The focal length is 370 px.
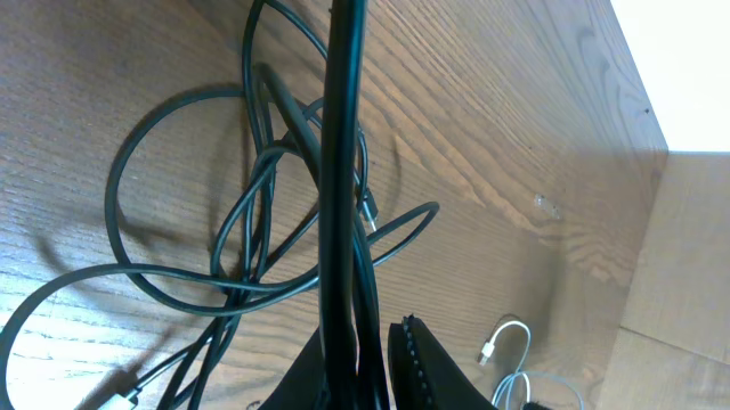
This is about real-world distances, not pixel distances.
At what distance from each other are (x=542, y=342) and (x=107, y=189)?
0.567m

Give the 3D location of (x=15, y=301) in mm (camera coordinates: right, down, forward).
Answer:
(-155, 42, 161)

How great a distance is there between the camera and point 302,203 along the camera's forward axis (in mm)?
246

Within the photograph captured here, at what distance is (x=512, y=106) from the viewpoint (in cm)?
39.0

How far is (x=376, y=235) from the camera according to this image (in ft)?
0.937

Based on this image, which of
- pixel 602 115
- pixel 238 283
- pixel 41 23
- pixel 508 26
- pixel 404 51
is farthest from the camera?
pixel 602 115

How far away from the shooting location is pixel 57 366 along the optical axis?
17.4 centimetres

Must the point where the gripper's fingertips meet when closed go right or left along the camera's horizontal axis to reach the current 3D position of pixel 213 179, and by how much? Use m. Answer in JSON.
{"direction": "left", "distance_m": 0.085}

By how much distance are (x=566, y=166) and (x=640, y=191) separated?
0.374 meters

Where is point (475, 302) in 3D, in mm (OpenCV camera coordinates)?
(117, 106, 404)

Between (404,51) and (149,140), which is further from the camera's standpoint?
(404,51)

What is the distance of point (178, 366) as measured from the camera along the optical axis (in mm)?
211

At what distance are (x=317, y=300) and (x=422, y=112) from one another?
17.1cm

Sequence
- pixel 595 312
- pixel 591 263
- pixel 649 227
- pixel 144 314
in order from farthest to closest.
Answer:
pixel 649 227, pixel 595 312, pixel 591 263, pixel 144 314

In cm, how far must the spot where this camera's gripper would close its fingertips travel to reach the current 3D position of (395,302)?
23.2

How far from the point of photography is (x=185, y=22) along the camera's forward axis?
185 mm

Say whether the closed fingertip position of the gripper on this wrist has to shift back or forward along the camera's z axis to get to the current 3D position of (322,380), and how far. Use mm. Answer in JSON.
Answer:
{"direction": "back", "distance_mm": 29}

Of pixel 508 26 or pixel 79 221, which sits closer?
pixel 79 221

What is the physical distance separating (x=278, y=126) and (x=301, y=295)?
0.378 ft

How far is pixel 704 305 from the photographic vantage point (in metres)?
0.708

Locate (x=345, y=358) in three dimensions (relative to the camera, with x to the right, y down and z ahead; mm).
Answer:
(-4, 28, 68)

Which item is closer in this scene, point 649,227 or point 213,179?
point 213,179

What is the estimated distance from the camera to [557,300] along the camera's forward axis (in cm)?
55.0

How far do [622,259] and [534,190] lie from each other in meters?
0.432

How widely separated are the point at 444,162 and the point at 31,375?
0.986 ft

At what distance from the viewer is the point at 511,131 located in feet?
1.298

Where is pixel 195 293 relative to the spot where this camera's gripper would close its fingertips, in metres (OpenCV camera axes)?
(-0.097, 0.016, 0.115)
